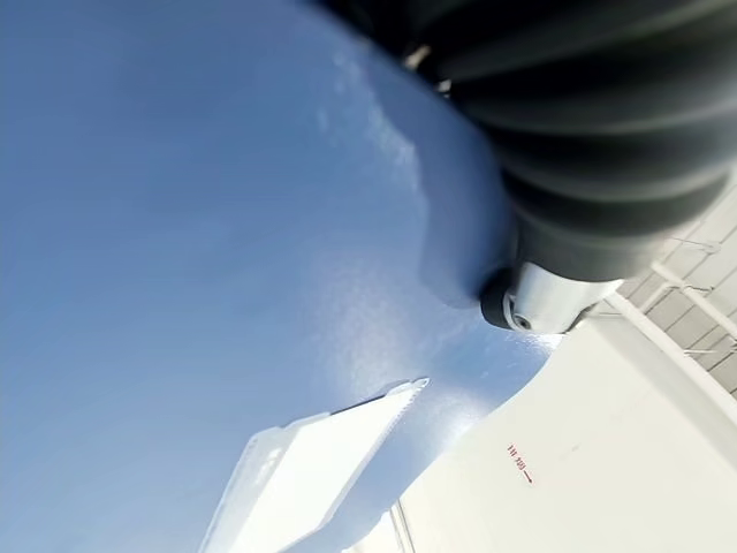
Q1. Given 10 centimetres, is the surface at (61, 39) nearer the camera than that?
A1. yes

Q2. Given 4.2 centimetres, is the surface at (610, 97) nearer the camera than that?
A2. no

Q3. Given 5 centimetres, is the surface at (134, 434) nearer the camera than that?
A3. no

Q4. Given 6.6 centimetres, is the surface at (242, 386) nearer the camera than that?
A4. no

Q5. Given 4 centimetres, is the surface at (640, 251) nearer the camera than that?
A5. no

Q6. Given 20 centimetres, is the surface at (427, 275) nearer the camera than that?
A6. yes

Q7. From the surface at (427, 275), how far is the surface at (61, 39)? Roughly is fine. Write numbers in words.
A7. nine centimetres

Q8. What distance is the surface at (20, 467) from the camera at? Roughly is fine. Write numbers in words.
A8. eight centimetres

